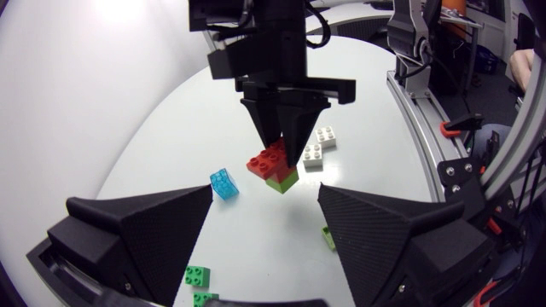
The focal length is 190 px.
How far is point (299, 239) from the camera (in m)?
0.236
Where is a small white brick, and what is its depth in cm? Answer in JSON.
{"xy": [325, 135], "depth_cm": 32.7}
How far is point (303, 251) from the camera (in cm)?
22.3
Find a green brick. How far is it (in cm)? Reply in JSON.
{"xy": [281, 187], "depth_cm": 22.5}
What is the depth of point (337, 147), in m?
0.324
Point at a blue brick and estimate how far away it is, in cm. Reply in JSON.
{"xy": [223, 182], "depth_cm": 30.2}
